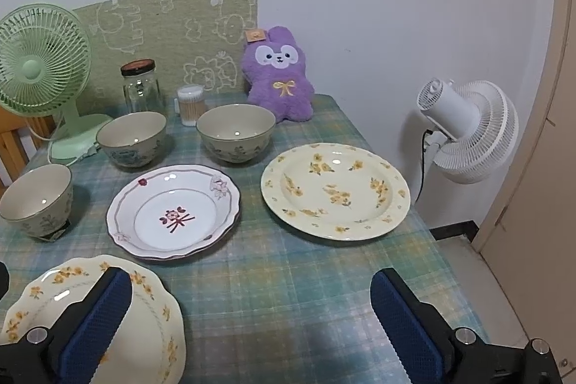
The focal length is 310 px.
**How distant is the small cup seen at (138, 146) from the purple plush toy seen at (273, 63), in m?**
Approx. 0.319 metres.

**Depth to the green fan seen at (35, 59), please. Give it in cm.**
Approx. 38.2 centimetres.

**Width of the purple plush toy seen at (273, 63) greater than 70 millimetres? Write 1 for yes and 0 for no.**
1

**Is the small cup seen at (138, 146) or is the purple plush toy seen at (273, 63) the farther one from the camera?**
The purple plush toy.

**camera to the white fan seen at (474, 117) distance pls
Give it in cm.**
Approx. 59.0 centimetres.

